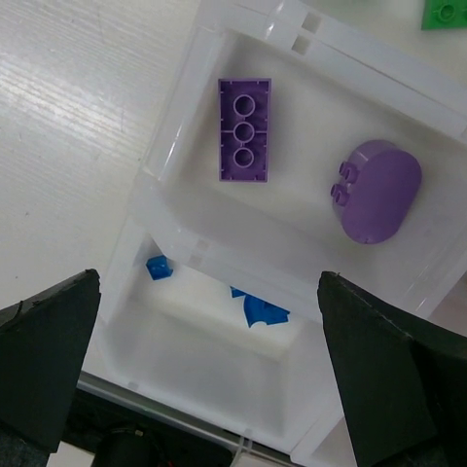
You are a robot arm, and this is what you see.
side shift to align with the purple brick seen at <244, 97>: right 0.7 inches
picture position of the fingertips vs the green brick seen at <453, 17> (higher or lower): lower
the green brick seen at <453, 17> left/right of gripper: right
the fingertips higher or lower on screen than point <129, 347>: higher
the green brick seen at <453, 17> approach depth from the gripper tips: 5.9 inches
